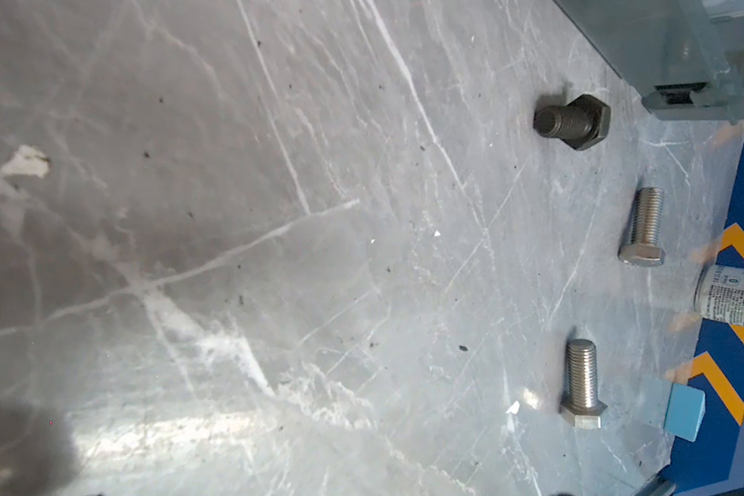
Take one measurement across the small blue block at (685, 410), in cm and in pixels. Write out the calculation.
True size ≈ 5.3 cm
Opposite edges: (680, 437), (690, 387)
Apparent size = sqrt((690 - 680)^2 + (437 - 387)^2) = 51 px
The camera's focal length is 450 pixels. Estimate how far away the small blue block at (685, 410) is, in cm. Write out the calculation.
Distance from the camera = focal length * true size / apparent size = 450 * 5.3 / 51 = 46.8 cm
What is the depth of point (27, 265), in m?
0.09
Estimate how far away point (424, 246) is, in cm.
17.5
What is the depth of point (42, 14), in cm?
8.7
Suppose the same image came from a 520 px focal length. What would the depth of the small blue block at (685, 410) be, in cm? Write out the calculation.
Distance from the camera = focal length * true size / apparent size = 520 * 5.3 / 51 = 54.0 cm
